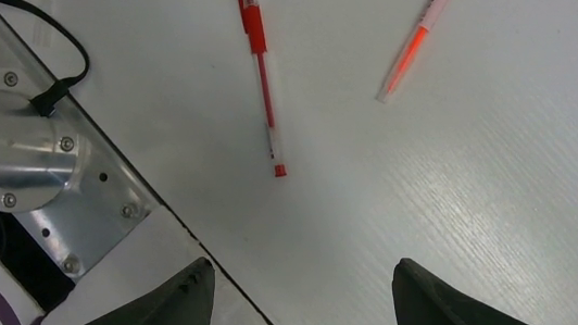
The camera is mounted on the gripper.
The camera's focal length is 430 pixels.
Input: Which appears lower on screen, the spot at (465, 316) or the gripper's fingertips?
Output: the spot at (465, 316)
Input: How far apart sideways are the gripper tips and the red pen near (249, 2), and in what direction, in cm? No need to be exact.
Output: left: 4
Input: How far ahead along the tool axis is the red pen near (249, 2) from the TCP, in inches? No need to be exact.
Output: 8
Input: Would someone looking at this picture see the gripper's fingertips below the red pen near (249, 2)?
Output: yes
